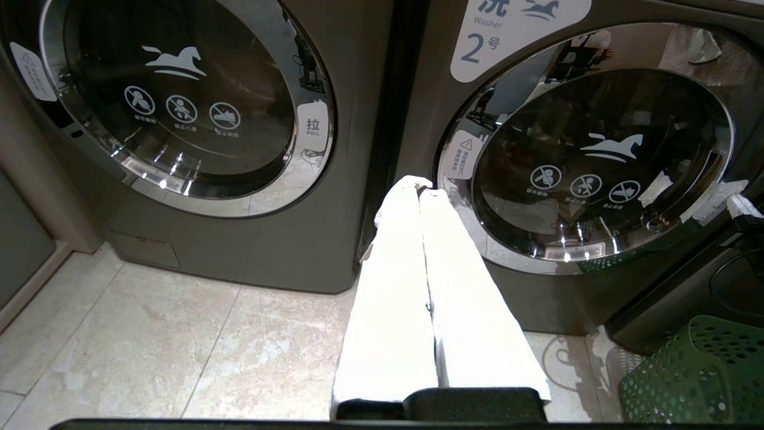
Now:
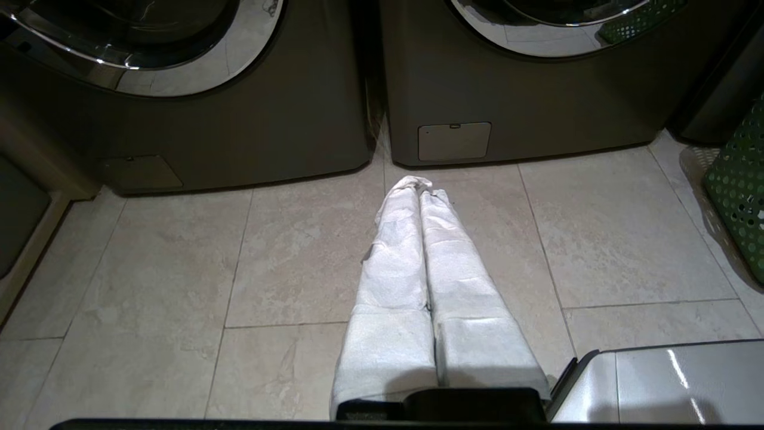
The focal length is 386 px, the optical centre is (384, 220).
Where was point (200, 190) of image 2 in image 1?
[193, 273]
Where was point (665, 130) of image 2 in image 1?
[602, 327]
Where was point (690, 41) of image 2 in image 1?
[623, 282]
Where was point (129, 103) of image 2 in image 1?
[160, 208]
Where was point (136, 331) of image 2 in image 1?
[97, 405]
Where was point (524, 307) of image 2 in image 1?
out of view
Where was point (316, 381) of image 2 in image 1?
out of view
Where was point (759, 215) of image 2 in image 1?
out of view
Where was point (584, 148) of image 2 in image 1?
[531, 327]
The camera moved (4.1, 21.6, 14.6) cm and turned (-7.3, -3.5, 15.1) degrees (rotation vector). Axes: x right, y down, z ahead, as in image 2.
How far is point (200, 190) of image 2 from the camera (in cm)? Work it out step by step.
Same point in image 1: (193, 273)
Lens distortion: small
Without the rotation = (193, 273) rotated by (7.3, 3.5, -15.1) degrees = (237, 266)
Disparity in y = 266 - 190 = 76 px
Pixels from centre = 266 - 220 = 46 px
Depth = (focal length × move down - pixels from centre × move ahead) / disparity = (386 × 21.6 - 46 × 14.6) / 76 = (8337.6 - 671.6) / 76 = 7666 / 76 = 100.9 cm
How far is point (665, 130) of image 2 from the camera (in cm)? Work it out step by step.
Same point in image 1: (602, 327)
Lens distortion: small
Without the rotation = (602, 327) rotated by (7.3, 3.5, -15.1) degrees = (644, 215)
Disparity in y = 215 - 130 = 85 px
Pixels from centre = 215 - 220 = -5 px
Depth = (focal length × move down - pixels from centre × move ahead) / disparity = (386 × 21.6 - (-5) × 14.6) / 85 = (8337.6 - (-73)) / 85 = 8410.6 / 85 = 98.9 cm
